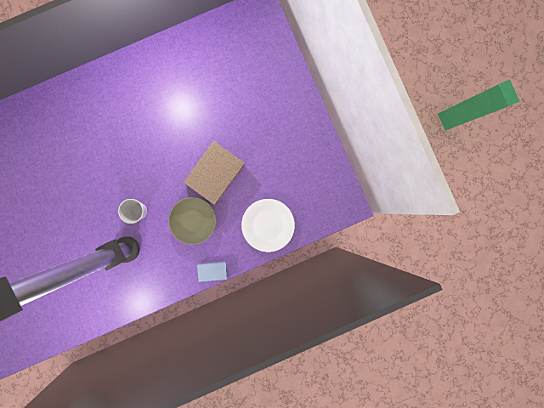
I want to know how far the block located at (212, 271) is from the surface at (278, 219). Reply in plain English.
Estimated: 31 centimetres.
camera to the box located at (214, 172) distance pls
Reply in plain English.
129 centimetres.
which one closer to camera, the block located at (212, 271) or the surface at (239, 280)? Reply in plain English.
The block located at (212, 271) is closer.
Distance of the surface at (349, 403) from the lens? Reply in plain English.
Depth: 229 centimetres.
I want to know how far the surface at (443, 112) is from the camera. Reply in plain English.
232 centimetres or so.
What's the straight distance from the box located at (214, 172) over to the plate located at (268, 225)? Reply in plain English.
approx 28 centimetres
